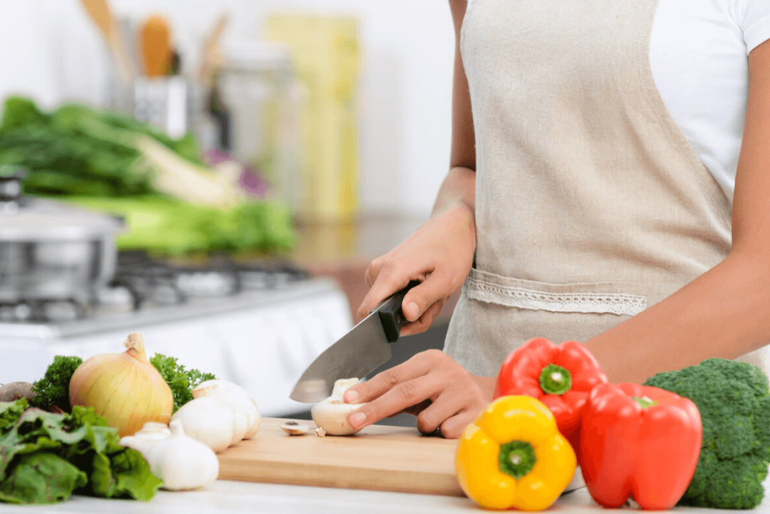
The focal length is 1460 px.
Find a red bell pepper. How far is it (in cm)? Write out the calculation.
Location: (553, 381)
Opposite edges: (511, 353), (585, 400)
Span in the image = √((585 − 511)² + (400 − 353)²) = 88 px
True span ≈ 7.1 cm
Depth = focal length × true span / span in the image = 1460 × 7.1 / 88 = 117.8 cm
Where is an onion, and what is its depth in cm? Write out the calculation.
Location: (123, 388)
Opposite edges: (74, 371), (172, 407)
Span in the image = √((172 − 74)² + (407 − 371)²) = 104 px
True span ≈ 8.7 cm
Depth = focal length × true span / span in the image = 1460 × 8.7 / 104 = 122.1 cm
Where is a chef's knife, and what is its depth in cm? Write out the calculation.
Location: (355, 351)
Opposite edges: (298, 400), (418, 282)
Span in the image = √((418 − 298)² + (400 − 282)²) = 168 px
True span ≈ 16.4 cm
Depth = focal length × true span / span in the image = 1460 × 16.4 / 168 = 142.5 cm
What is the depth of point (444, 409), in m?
1.326
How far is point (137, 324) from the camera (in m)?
2.134
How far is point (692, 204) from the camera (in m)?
1.475
